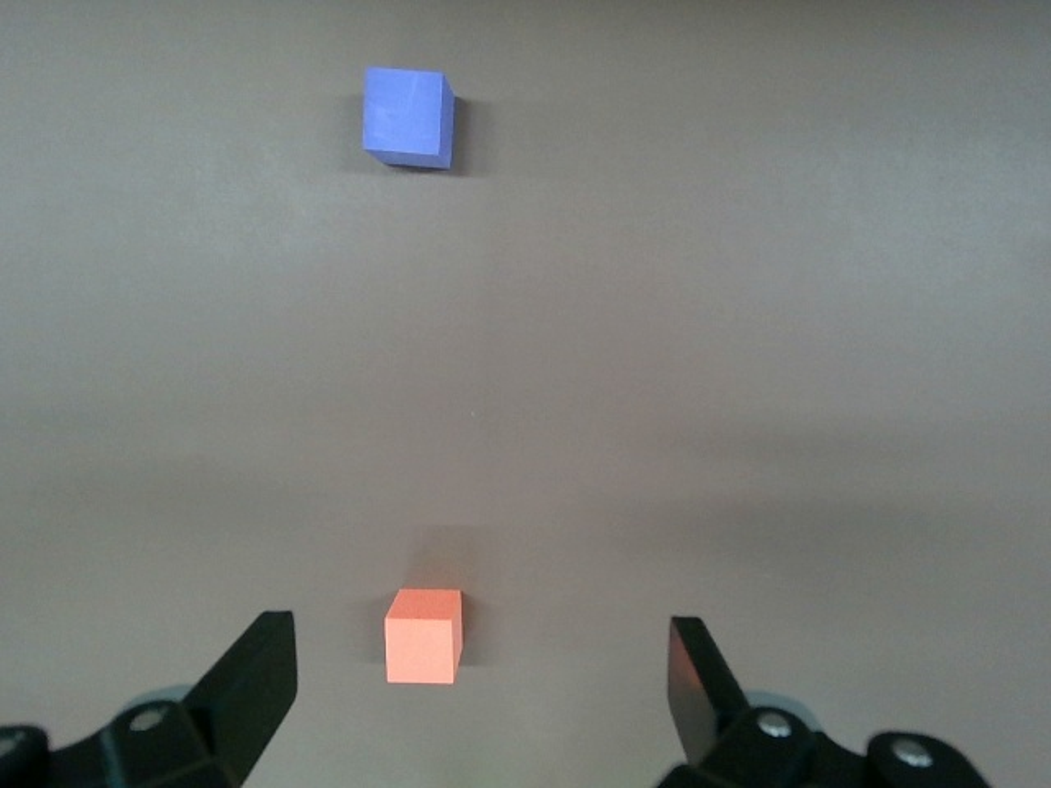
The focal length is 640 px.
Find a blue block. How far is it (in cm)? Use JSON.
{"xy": [406, 130], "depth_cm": 48.5}
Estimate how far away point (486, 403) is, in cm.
58.0
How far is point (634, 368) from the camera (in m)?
0.572
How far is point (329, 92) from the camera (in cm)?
53.5
